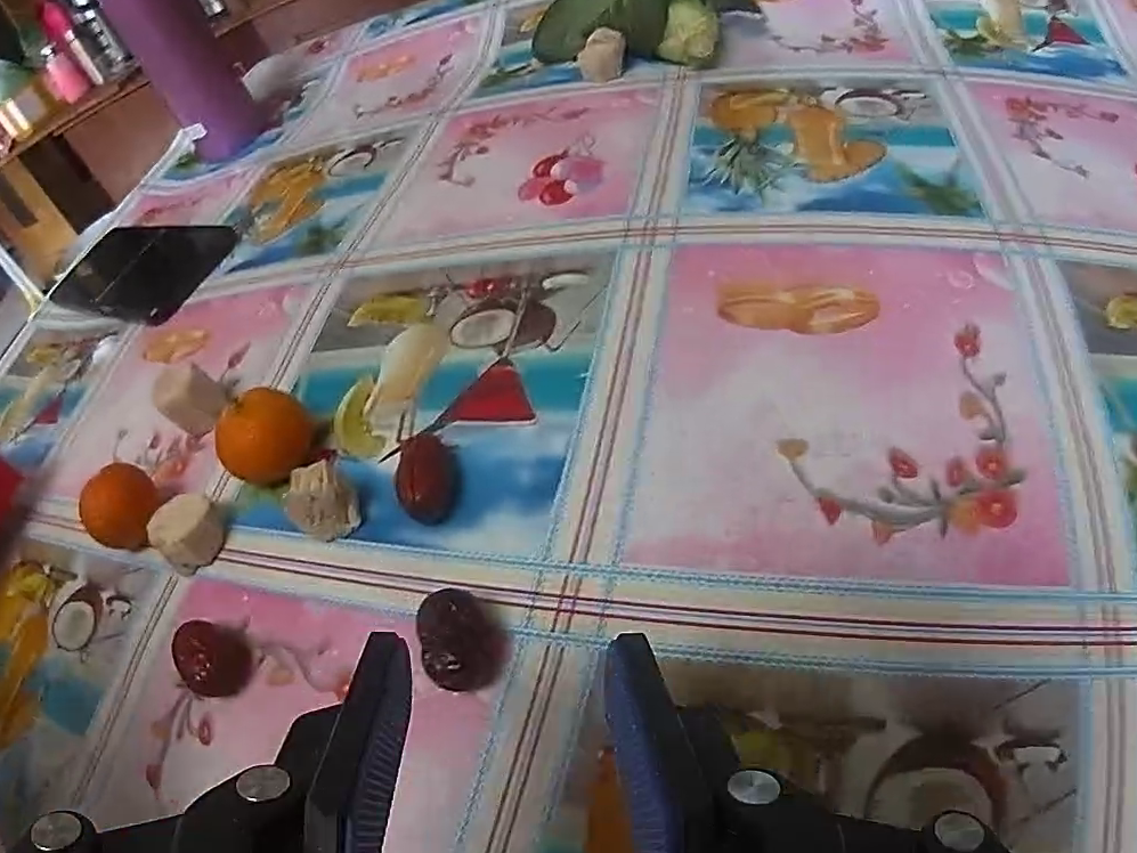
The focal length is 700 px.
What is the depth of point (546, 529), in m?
0.20
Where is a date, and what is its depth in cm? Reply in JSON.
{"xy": [460, 641], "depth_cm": 16.8}
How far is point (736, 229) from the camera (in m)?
0.24
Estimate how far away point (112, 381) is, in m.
0.34
